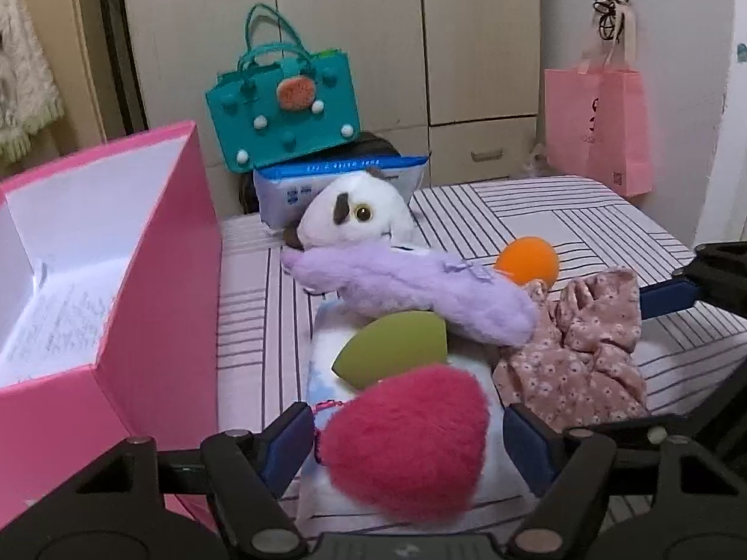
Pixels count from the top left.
Should a rope on the pink box at (68, 303) be pulled leftwards to centre it in the frame? no
Hit the pink box at (68, 303) sideways toward the nearest side edge of the frame. Which way is that, right or left? left
